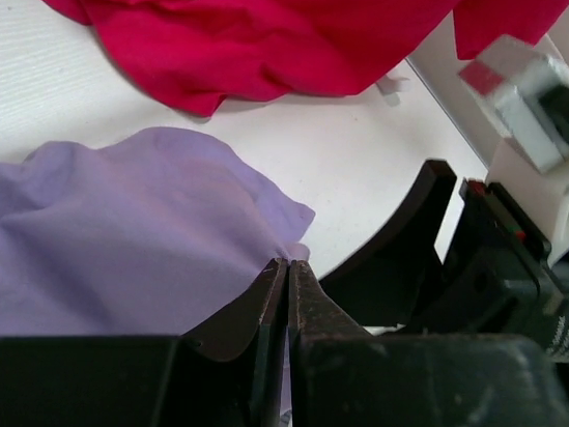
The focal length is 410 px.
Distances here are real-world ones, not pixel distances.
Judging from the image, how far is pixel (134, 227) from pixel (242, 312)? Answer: 0.202 m
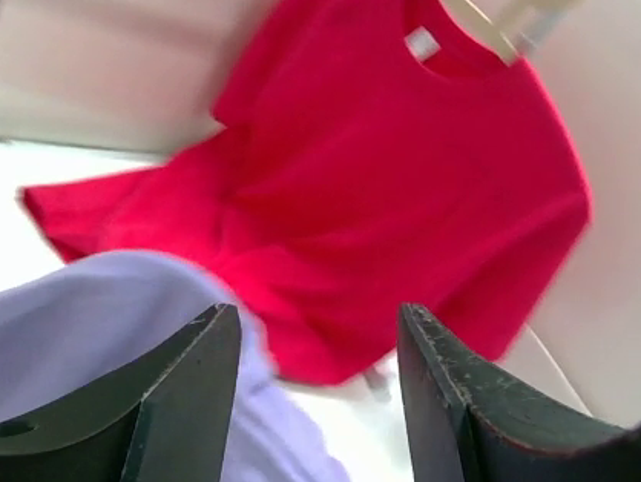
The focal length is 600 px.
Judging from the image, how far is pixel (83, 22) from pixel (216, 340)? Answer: 0.626 m
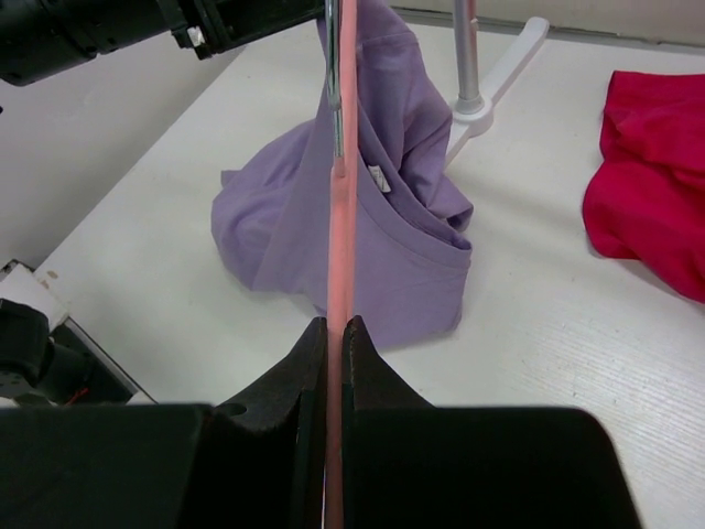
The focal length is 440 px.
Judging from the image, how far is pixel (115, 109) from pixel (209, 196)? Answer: 0.284 m
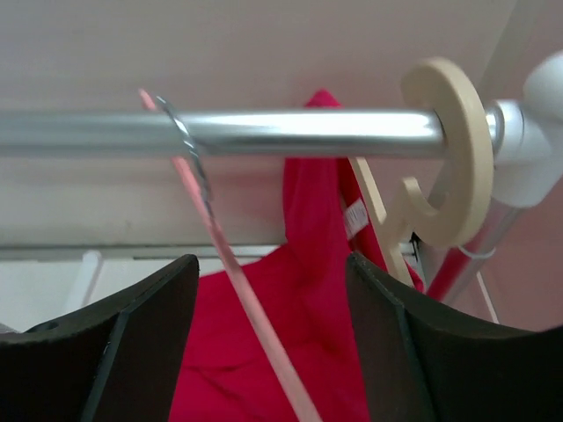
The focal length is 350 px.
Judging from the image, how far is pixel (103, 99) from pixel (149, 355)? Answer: 0.420 m
